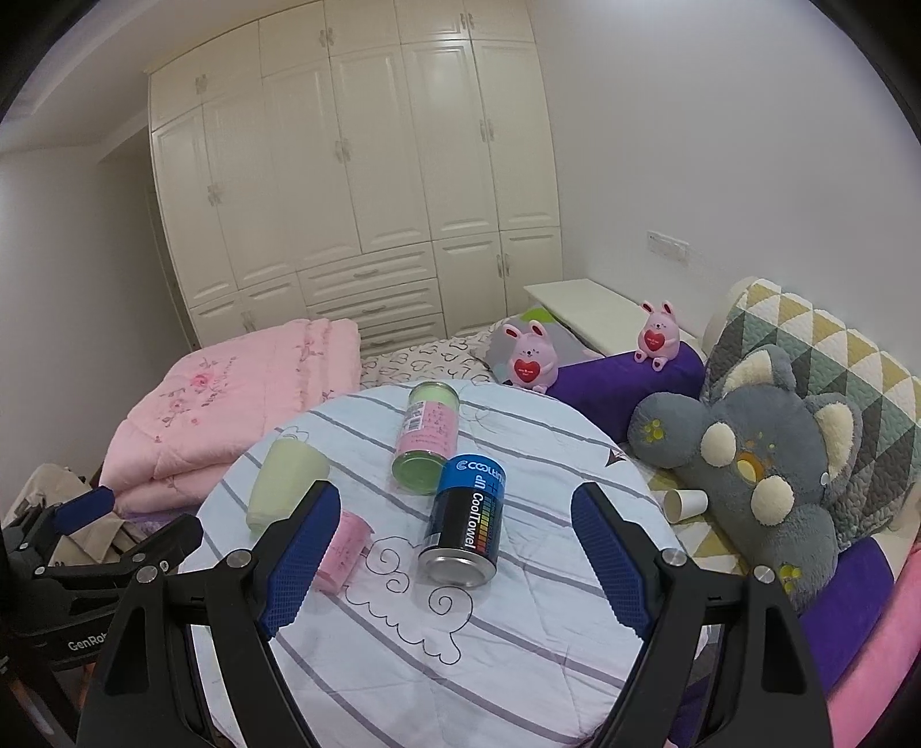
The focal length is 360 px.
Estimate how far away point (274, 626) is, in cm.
6.2
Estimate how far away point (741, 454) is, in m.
0.529
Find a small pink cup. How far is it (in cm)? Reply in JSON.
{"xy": [353, 533], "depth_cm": 29.5}
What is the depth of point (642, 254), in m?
1.276
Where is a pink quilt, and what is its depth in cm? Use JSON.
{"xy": [228, 393], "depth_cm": 101.8}
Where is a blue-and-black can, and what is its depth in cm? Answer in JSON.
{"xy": [459, 552], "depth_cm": 25.2}
